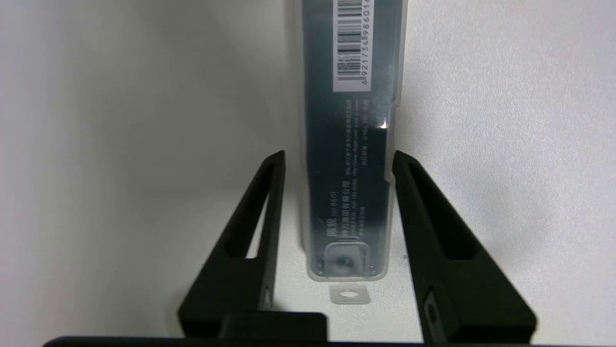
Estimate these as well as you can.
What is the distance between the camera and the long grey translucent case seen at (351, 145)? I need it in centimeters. Approx. 11.8 cm.
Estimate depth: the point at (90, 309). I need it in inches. Approx. 6.7 in.
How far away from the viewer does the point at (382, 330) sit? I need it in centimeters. Approx. 17.7 cm.
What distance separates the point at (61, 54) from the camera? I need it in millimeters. Approx. 126 mm.
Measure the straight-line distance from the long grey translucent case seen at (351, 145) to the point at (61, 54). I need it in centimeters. Approx. 12.2 cm.
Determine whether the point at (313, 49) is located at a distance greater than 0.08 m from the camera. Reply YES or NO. YES.
